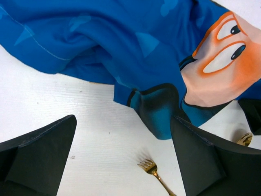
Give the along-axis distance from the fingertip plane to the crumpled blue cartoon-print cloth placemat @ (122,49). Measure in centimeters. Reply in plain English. Projected onto the approach axis, the distance from the fingertips to the crumpled blue cartoon-print cloth placemat @ (122,49) comes to 8 cm.
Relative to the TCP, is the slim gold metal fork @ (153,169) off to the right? Yes.
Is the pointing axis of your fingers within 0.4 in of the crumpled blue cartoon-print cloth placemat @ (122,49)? No.
